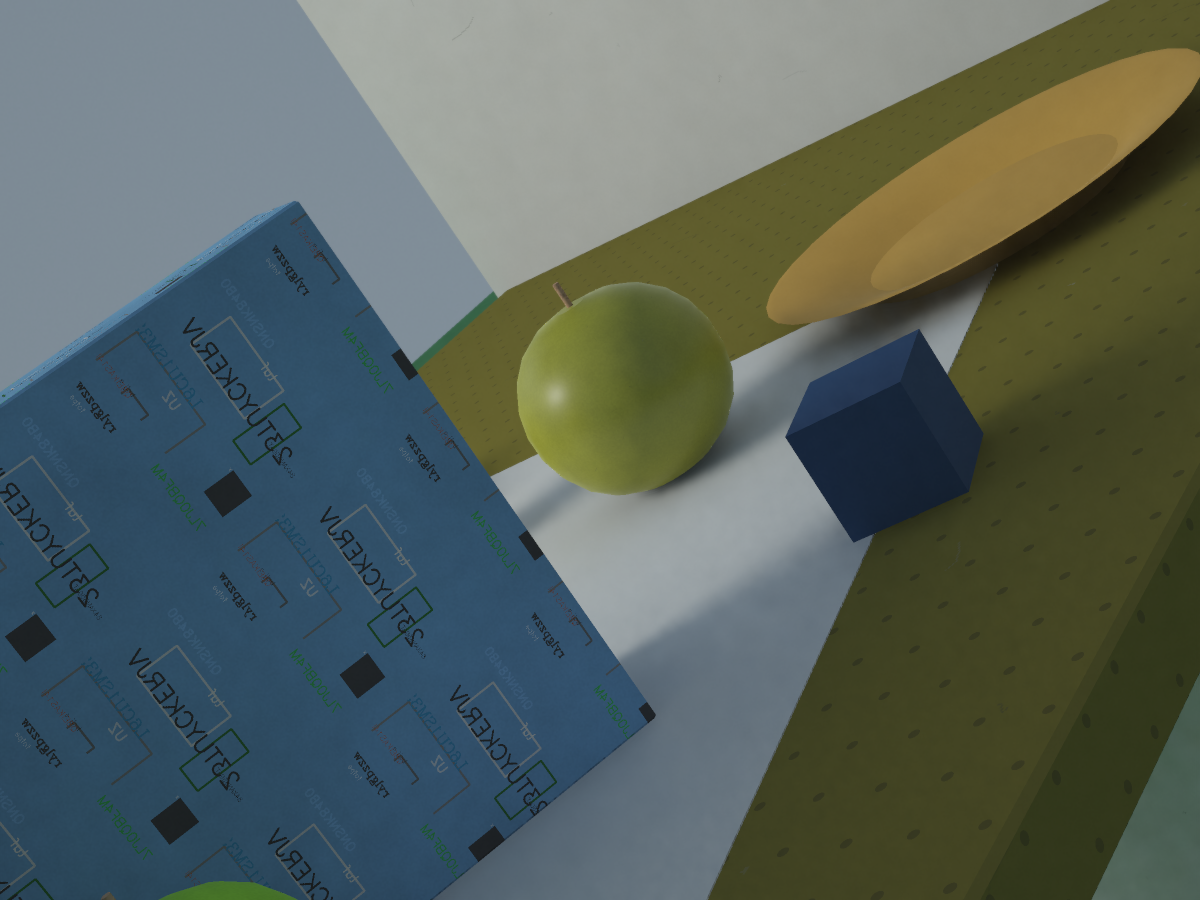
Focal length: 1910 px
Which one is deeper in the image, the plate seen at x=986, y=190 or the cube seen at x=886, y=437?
the plate
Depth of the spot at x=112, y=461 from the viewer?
about 19.0 inches
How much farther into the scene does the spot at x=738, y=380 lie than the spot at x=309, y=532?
about 11.5 inches
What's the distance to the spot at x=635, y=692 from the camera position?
about 21.0 inches
